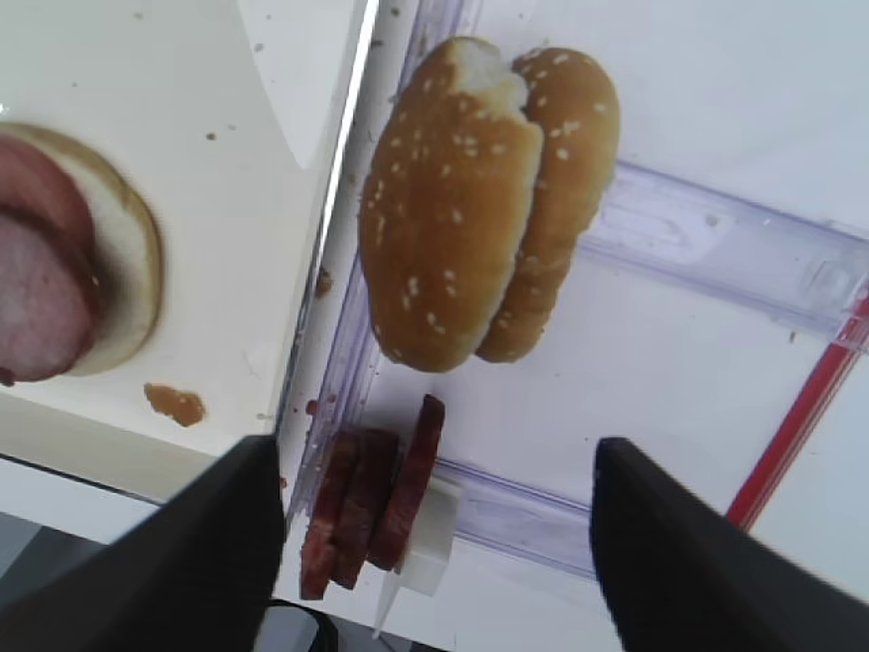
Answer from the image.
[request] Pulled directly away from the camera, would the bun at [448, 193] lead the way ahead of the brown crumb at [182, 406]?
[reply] No.
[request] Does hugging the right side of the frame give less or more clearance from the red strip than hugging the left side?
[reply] Less.
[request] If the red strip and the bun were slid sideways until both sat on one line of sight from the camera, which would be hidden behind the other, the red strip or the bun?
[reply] The red strip.
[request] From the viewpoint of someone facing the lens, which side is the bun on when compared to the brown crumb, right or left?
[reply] Left.
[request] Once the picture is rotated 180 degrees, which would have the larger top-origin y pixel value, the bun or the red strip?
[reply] The bun.
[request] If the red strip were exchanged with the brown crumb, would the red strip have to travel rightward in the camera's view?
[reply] No.
